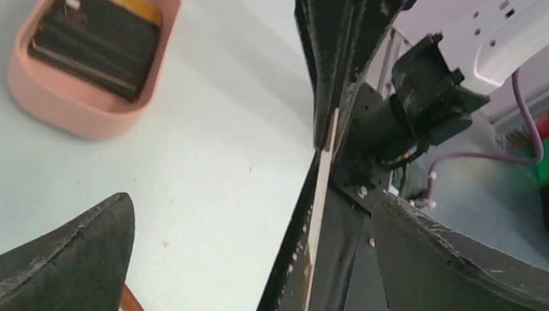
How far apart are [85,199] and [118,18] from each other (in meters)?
0.173

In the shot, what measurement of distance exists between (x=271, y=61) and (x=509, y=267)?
1.541ft

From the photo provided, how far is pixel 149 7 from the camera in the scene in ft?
1.440

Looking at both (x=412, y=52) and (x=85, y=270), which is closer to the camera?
(x=85, y=270)

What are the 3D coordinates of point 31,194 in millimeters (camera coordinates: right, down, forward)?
(-160, 26, 300)

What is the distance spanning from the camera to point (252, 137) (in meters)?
0.454

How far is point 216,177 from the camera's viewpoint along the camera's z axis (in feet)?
1.319

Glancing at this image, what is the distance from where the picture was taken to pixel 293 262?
404mm

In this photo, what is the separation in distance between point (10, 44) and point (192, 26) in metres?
0.187

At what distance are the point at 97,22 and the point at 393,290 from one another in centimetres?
35.3

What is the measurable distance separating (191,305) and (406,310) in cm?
24.4

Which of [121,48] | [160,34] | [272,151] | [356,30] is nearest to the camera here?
[356,30]

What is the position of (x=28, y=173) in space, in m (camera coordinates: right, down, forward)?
(-0.166, 0.012, 0.306)

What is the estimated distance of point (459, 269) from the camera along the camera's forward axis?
86mm

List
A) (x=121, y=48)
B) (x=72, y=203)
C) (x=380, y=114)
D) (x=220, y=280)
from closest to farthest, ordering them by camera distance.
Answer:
(x=72, y=203), (x=220, y=280), (x=121, y=48), (x=380, y=114)

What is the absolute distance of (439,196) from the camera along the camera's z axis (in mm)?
598

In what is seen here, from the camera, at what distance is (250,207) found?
409mm

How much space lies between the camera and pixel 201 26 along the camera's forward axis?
492mm

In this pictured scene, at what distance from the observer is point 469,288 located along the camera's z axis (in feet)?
0.271

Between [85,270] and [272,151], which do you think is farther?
[272,151]

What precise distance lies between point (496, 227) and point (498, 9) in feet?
1.134

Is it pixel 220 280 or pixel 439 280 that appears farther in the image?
pixel 220 280

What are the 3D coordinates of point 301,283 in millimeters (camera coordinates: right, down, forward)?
(22, 108, 398)
